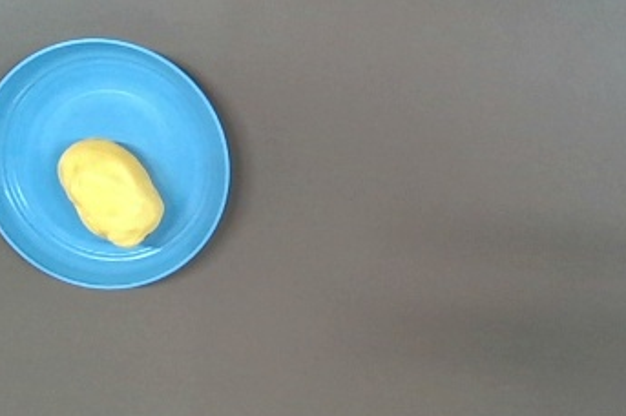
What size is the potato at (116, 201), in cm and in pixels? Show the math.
Real size: about 8.8 cm
Edges: (82, 141), (140, 242)
Size in pixels = sqrt((140 - 82)^2 + (242 - 141)^2) = 116 px
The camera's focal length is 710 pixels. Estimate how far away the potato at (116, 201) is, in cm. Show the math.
Depth = focal length * real size / size in pixels = 710 * 8.8 / 116 = 53.9 cm
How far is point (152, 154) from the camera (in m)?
0.562
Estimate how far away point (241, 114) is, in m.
0.562
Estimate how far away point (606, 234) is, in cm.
58.2
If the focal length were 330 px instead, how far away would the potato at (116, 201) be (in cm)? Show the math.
Depth = focal length * real size / size in pixels = 330 * 8.8 / 116 = 25.0 cm
